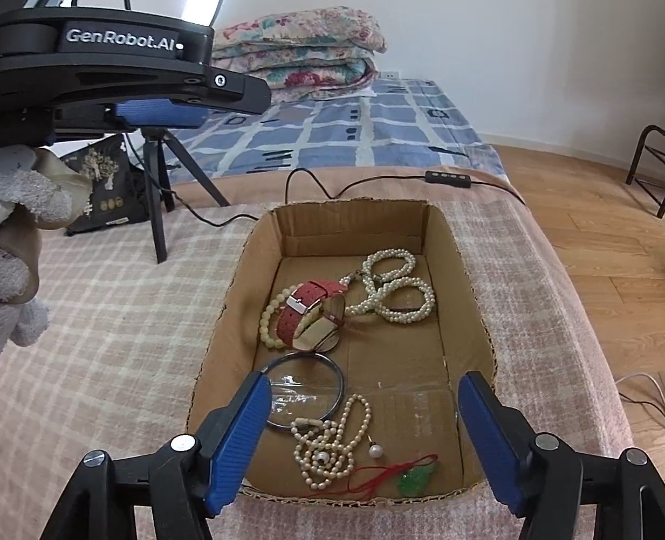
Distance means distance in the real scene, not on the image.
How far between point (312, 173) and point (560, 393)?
44.2cm

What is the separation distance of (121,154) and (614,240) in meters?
1.36

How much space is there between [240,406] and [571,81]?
183.4 cm

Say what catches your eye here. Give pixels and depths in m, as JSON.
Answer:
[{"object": "pearls", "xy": [399, 288], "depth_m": 0.302}, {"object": "open cardboard box", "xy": [449, 291], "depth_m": 0.254}, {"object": "red watch", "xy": [313, 309], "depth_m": 0.235}]

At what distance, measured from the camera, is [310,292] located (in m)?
0.23

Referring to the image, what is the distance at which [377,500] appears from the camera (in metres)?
0.12

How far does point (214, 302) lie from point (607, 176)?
181.6 centimetres

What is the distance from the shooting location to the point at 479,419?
0.282 feet

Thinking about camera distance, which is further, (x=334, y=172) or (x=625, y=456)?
(x=334, y=172)

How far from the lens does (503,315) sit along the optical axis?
0.874ft

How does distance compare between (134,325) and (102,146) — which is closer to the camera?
(134,325)

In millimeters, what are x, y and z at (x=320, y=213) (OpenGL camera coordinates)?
(-12, 56, -327)

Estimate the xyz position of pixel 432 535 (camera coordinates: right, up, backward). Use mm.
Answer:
(57, -162, -148)

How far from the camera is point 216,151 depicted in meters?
0.69

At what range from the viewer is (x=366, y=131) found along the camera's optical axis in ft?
2.32

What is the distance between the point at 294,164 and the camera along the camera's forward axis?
0.58m

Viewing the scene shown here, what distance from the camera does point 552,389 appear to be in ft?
0.66

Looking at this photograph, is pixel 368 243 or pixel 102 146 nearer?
pixel 368 243
